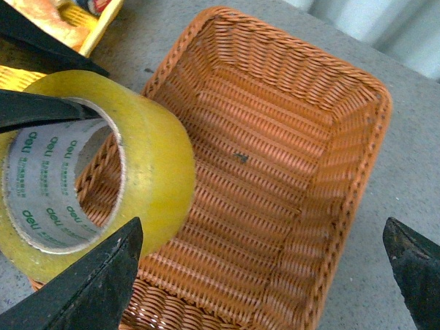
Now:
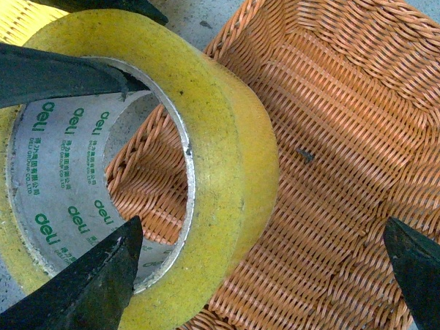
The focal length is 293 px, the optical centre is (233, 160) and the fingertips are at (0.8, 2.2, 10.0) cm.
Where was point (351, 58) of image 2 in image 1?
[265, 80]
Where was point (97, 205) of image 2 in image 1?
[68, 209]
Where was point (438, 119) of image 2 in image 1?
[339, 115]
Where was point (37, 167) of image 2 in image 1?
[24, 178]
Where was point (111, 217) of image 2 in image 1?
[80, 218]
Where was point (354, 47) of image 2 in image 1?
[265, 71]
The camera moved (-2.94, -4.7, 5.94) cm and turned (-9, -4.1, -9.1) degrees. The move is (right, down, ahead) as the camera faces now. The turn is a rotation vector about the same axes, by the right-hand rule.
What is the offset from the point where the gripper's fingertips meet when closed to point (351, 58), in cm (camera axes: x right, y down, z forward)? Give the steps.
In image 1: (265, 80)
Lens distortion: small
Without the rotation = (265, 80) rotated by (9, 4.1, 9.1) degrees = (306, 35)
Parallax in x = 306 − 351 = -45 px
Pixels from centre = 306 − 233 = 73 px
Depth = (focal length × move right − pixels from centre × move ahead) ÷ parallax = (293 × (-2.94) − 73 × 5.94) ÷ (-45) = (-861.42 − 433.62) ÷ (-45) = -1295.04 ÷ (-45) = 28.8 cm
Right of the camera = (x − centre x) × depth ÷ focal length = (351 − 233) × 28.8 ÷ 293 = 11.6 cm
Down from the camera = (y − centre y) × depth ÷ focal length = (58 − 160) × 28.8 ÷ 293 = -10.0 cm
From the fingertips = (right, down, depth) − fingertips = (11.6, -10.0, 28.8) − (0.8, 2.2, 10.0) = (10.8, -12.2, 18.8) cm
Would the fingertips close on that exact spot? no
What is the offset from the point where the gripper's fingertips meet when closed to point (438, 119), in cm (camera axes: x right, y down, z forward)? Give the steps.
In image 1: (339, 115)
Lens distortion: small
Without the rotation = (339, 115) rotated by (9, 4.1, 9.1) degrees = (377, 85)
Parallax in x = 377 − 438 = -61 px
Pixels from centre = 377 − 233 = 144 px
Depth = (focal length × move right − pixels from centre × move ahead) ÷ parallax = (293 × (-2.94) − 144 × 5.94) ÷ (-61) = (-861.42 − 855.36) ÷ (-61) = -1716.78 ÷ (-61) = 28.1 cm
Right of the camera ≈ 19.9 cm
Down from the camera ≈ -4.0 cm
From the fingertips = (right, down, depth) − fingertips = (19.9, -4.0, 28.1) − (0.8, 2.2, 10.0) = (19.1, -6.2, 18.1) cm
Would the fingertips close on that exact spot? no
